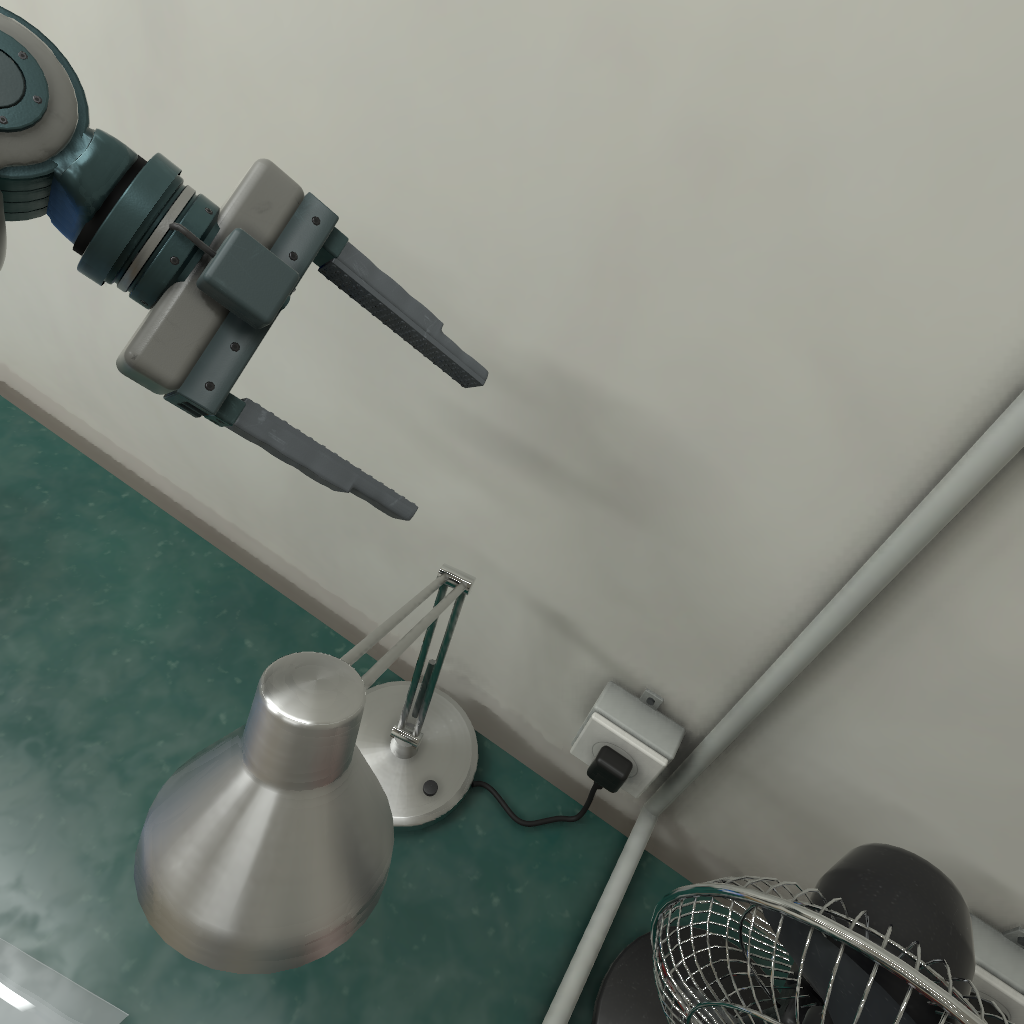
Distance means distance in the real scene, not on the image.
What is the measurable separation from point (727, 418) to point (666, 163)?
17.0 cm

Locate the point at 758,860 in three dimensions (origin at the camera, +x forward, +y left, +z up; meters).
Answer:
(0.743, -0.269, -0.380)

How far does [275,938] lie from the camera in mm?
321

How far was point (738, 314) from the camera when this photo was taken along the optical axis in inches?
17.13

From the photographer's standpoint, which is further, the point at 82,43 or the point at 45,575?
the point at 45,575

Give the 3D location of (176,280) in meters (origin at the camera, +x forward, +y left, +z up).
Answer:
(0.329, 0.162, 0.112)

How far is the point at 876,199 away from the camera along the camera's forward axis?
364 millimetres

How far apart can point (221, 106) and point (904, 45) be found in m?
0.502

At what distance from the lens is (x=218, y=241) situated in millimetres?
337

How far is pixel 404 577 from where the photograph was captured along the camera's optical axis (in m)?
0.805

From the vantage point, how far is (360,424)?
0.693 m

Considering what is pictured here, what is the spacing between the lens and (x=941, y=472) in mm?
423

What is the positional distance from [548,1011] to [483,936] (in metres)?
0.086

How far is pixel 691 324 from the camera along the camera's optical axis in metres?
0.455

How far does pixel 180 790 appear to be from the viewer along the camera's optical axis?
13.74 inches

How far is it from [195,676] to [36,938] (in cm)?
26.8

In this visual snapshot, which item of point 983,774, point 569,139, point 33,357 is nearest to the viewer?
point 569,139

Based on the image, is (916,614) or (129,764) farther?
(129,764)

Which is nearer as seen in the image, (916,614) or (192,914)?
(192,914)

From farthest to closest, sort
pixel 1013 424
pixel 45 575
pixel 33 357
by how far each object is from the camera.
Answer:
pixel 33 357, pixel 45 575, pixel 1013 424

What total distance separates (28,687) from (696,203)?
0.805m

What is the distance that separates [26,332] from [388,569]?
0.654 meters

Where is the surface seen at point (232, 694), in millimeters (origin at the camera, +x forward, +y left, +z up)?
(778, 319, -209)
